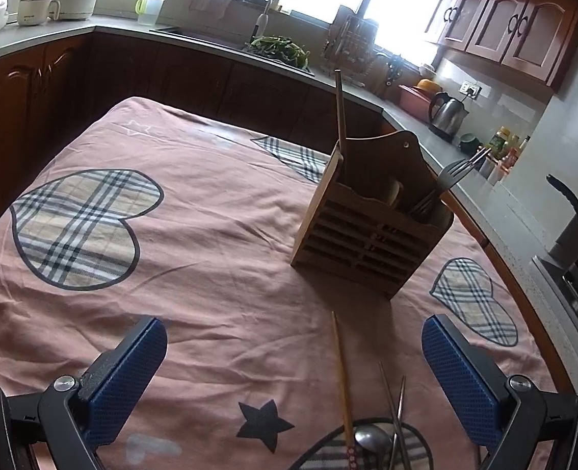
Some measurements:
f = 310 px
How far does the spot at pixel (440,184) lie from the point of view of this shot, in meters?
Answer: Approx. 0.344 m
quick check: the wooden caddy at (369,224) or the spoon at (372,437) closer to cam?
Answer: The spoon
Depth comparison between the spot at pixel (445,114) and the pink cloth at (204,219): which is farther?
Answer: The spot at pixel (445,114)
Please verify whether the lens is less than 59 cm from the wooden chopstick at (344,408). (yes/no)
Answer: Yes
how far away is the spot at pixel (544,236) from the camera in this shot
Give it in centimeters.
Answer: Approx. 73.6 cm
